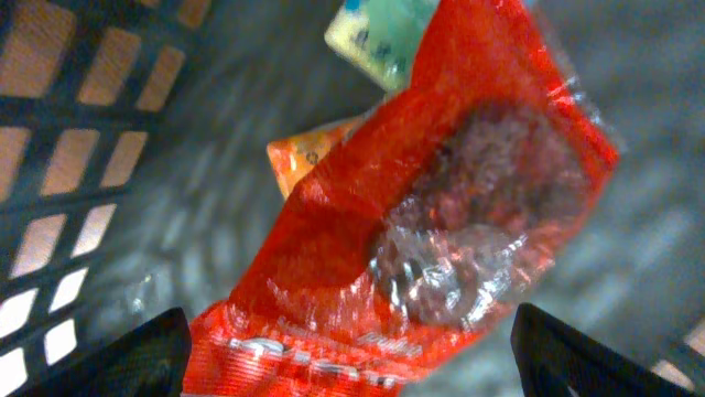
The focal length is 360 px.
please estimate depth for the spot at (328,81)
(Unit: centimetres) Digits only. 15.1
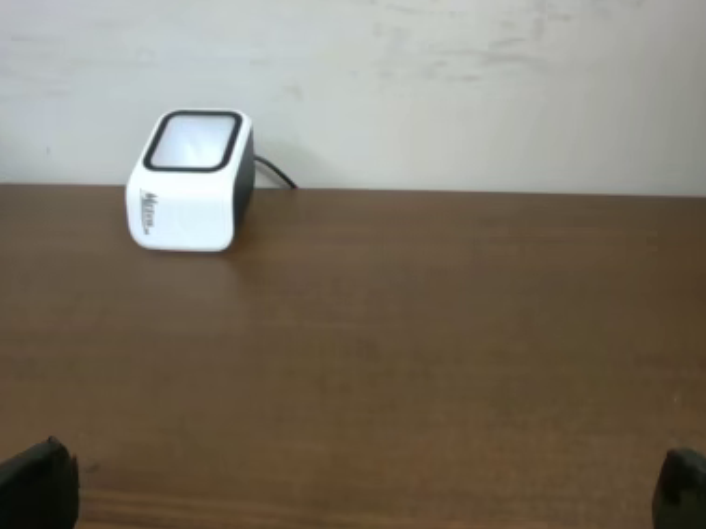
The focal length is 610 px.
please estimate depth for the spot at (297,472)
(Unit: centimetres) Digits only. 31.1
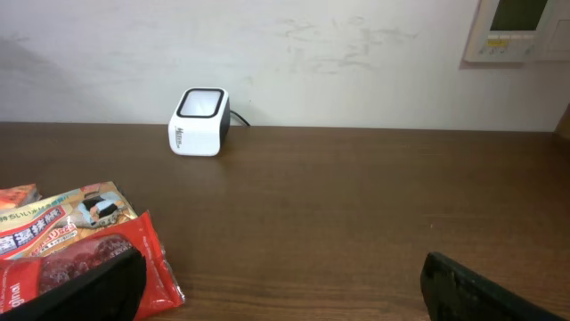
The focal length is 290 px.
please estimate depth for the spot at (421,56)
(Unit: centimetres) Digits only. 56.4
